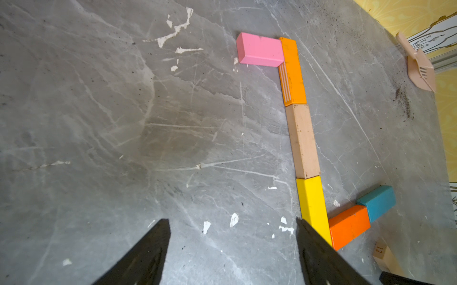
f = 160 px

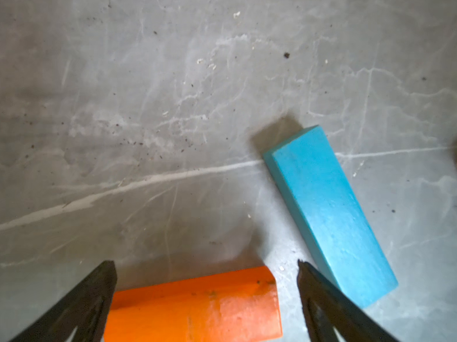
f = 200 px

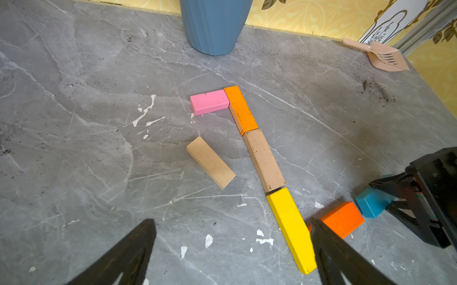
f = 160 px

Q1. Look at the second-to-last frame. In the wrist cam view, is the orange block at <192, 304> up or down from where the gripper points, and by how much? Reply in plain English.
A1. Looks like 1.5 centimetres down.

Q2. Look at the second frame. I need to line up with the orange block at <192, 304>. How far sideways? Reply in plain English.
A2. Approximately 0.5 centimetres to the left.

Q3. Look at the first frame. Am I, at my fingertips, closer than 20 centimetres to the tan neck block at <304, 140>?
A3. yes

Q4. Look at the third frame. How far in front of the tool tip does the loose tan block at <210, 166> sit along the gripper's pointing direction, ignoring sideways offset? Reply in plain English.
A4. That'd be 11.4 centimetres.

